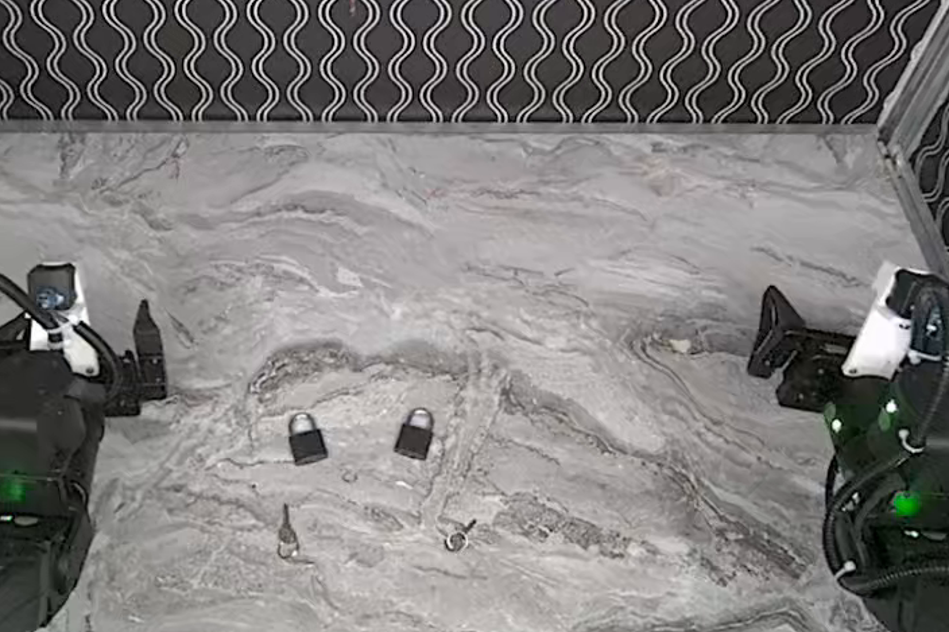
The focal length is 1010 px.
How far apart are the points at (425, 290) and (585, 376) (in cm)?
19.1
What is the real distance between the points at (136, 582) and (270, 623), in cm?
12.4
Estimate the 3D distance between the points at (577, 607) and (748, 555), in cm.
16.3
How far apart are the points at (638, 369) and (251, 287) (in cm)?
41.2
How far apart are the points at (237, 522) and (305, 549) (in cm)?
6.8
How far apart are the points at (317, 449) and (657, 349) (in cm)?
36.5
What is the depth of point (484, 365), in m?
1.019
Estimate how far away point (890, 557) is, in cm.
64.8
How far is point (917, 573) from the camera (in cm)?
62.3
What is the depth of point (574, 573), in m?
0.894
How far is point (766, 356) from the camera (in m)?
0.798
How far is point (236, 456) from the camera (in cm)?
95.5
